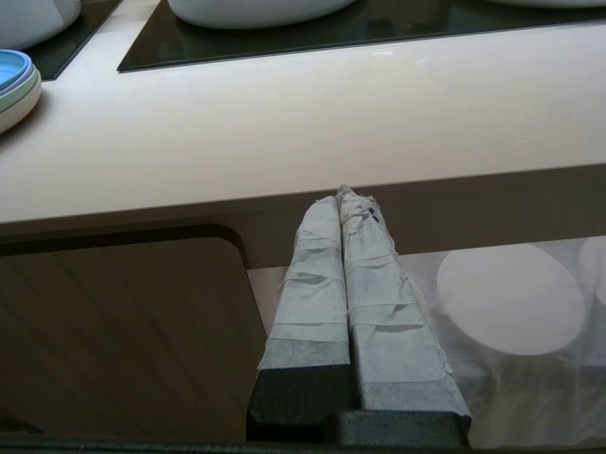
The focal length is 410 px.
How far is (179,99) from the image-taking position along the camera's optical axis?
42.3 cm

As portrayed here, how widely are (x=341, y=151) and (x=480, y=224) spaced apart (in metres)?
0.140

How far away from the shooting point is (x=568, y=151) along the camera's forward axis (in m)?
0.322

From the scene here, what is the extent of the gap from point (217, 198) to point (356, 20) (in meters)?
0.369

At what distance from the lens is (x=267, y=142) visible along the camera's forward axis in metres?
0.357

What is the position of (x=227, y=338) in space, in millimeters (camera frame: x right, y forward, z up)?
(-86, 461, -127)

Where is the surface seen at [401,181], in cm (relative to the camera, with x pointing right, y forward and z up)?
(7.5, 31.0, 3.5)

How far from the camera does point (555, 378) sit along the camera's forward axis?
0.648 m

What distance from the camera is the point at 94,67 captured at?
1.649 ft

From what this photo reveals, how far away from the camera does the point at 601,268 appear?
72.7 cm

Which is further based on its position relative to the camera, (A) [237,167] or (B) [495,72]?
(B) [495,72]

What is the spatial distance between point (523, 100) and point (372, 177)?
183mm

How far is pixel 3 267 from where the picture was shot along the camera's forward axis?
35.6cm

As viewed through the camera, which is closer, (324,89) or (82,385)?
(324,89)

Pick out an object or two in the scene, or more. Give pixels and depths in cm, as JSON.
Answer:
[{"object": "cabinet", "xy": [77, 327], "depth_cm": 43.1}]

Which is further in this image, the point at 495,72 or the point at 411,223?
the point at 495,72

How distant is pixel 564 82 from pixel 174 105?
1.275ft

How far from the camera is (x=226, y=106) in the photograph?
408 millimetres
